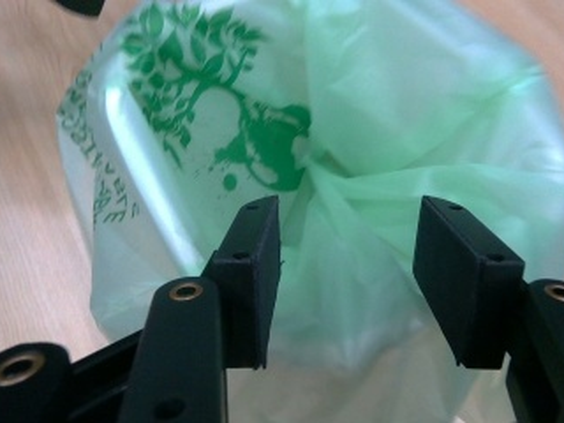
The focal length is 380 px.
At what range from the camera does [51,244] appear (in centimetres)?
26.5

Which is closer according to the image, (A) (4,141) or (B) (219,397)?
(B) (219,397)

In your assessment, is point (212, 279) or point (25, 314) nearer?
point (212, 279)

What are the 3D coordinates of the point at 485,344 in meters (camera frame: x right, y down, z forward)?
(0.040, 0.026, 0.073)

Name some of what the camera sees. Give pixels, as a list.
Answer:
- film (335, 166)

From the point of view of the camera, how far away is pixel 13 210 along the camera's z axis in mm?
273

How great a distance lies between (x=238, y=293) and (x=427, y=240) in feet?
0.162

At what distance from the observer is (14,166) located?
0.285 m

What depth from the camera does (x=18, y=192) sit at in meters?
0.278

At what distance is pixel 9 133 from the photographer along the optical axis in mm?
295

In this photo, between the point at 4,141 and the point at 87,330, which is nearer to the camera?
the point at 87,330

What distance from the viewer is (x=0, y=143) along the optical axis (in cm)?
29.1

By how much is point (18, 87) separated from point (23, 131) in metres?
0.041

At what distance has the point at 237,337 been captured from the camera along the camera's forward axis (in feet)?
0.253

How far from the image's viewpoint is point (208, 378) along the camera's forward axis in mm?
52

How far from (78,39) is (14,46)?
0.156 feet

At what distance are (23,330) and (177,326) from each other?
236 mm

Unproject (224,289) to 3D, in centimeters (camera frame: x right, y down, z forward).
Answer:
(-1.1, 1.5, 7.5)
